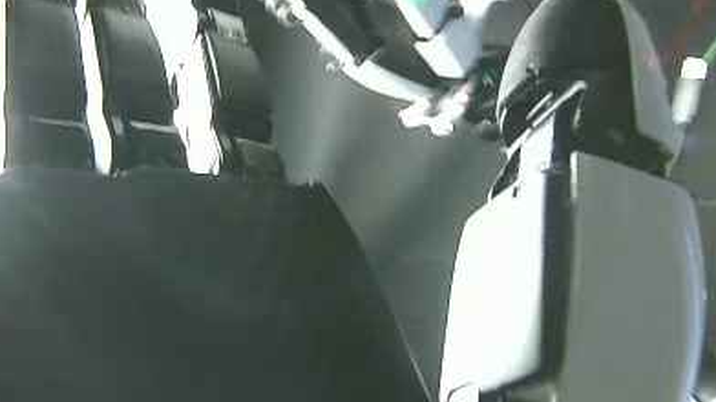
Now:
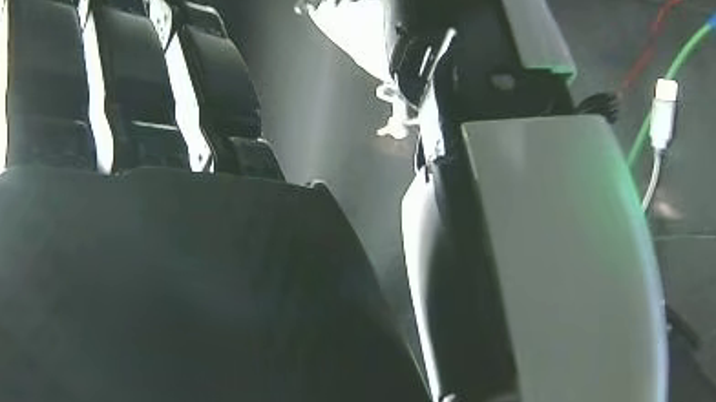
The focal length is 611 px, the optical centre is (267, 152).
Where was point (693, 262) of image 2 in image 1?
[706, 224]
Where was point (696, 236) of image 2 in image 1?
[714, 199]
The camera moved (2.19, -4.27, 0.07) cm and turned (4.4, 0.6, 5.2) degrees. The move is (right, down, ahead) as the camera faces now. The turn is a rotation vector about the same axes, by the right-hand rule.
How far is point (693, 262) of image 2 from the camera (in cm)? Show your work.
Same point in image 1: (706, 224)
Lens distortion: too large to triangulate
Depth by eye ≈ 81.4 cm
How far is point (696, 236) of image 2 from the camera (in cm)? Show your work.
Same point in image 1: (714, 199)
Lens distortion: too large to triangulate
Depth by eye ≈ 80.7 cm
